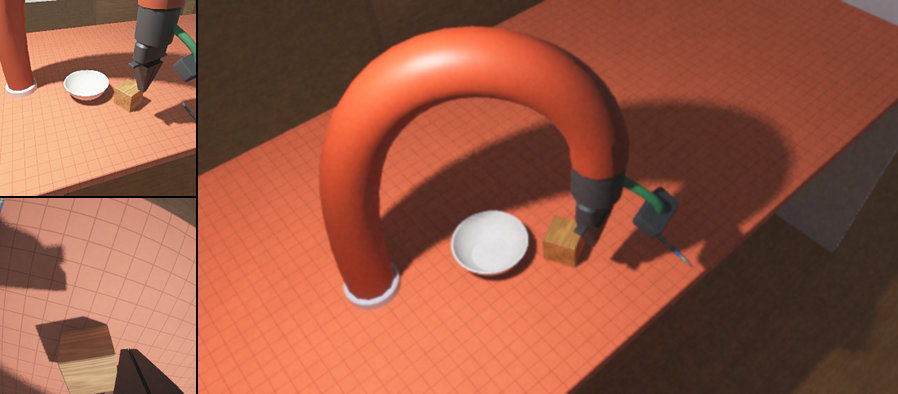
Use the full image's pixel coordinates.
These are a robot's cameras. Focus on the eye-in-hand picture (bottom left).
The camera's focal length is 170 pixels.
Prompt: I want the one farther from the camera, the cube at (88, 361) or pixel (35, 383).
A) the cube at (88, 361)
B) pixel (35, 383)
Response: B

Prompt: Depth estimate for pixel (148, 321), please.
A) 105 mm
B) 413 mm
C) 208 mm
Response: C

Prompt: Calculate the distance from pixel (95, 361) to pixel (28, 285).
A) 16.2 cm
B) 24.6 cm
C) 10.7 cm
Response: C

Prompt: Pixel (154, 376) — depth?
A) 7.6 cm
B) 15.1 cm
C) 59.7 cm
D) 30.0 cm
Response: A

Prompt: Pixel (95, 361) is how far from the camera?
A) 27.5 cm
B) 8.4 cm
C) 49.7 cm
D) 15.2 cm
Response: D

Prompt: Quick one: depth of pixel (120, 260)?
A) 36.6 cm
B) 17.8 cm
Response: B

